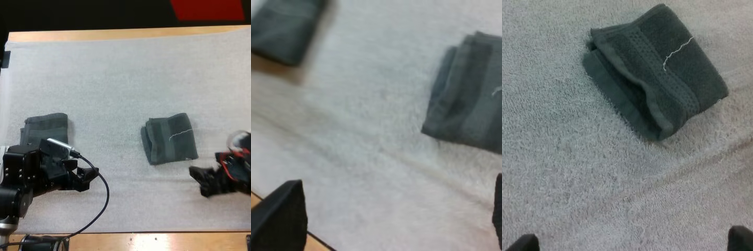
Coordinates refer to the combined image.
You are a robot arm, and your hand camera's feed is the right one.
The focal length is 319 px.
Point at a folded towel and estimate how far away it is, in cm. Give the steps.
Location: (658, 72)
Endpoints: (618, 25), (686, 120)
Size in pixels = sqrt((686 - 618)^2 + (120 - 25)^2) = 117 px
True size: about 12.9 cm
Distance from the camera = focal length * true size / size in pixels = 319 * 12.9 / 117 = 35.2 cm
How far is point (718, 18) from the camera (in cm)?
43.9
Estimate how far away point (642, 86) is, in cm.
32.6
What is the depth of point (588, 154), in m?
0.29
